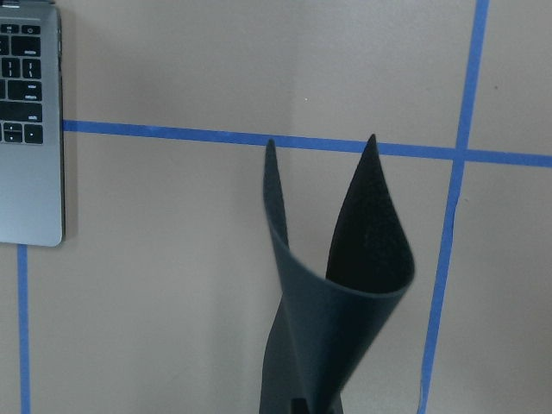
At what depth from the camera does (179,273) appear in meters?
0.370

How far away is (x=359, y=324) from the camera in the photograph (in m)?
0.121

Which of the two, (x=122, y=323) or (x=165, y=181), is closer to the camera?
(x=165, y=181)

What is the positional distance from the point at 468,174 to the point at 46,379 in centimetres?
44.7

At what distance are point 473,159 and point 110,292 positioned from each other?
34.8 centimetres

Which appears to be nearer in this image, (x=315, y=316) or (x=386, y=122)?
(x=315, y=316)

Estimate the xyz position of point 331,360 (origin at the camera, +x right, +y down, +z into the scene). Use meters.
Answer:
(0.017, 0.048, 0.123)

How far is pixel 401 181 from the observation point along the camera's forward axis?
34.3 cm

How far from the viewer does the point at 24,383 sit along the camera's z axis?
0.400 m

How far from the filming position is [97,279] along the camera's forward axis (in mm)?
376

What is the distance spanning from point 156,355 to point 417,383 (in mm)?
250

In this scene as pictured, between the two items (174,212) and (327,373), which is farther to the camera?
(174,212)

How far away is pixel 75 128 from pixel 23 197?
0.081m

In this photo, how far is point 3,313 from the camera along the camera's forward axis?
389mm

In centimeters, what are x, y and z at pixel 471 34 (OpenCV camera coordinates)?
(15.7, -13.8, 32.0)

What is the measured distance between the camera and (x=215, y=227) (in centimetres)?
36.0

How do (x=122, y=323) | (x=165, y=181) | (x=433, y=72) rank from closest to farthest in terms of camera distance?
(x=433, y=72) < (x=165, y=181) < (x=122, y=323)

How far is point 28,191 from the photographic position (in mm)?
361

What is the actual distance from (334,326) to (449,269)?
0.269 meters

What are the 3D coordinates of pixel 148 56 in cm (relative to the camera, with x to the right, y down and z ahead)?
(-10.9, -12.8, 34.1)

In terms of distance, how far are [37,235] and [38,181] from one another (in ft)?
0.167

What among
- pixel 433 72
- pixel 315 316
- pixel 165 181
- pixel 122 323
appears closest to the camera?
pixel 315 316

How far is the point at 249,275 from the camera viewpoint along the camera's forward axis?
36.6 centimetres
